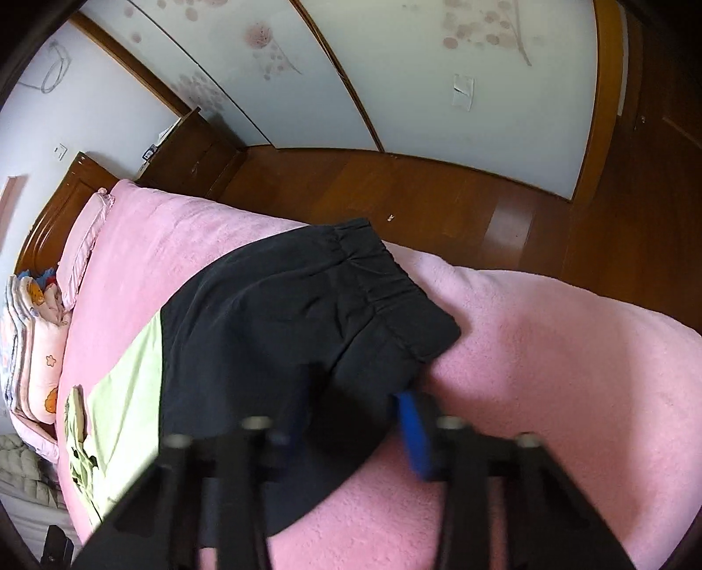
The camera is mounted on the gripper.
How far from the camera would you say the spot at (527, 142) is? Answer in a sentence.
Its depth is about 49.3 cm.

How much farther off is the spot at (192, 99) than the spot at (320, 274)? Tell me briefly.
About 92.0 cm further away.

Tell me which of the spot at (193, 243) and the spot at (451, 251) is more distant from the lens. Answer in a sentence.
The spot at (451, 251) lies farther out.

How far apart are the spot at (192, 99) and the spot at (442, 347) in real space, point to point? Answer in a sentence.
I'd say 185.6 cm.

How far is the spot at (527, 142) to the spot at (193, 243)? Answer in a sentence.
It's about 75.2 cm.

does the spot at (362, 324) sit further than 5 cm away from the lens
yes

At what distance from the camera does the spot at (442, 347) appear? Tell me briefly.
Depth: 10.7 cm.

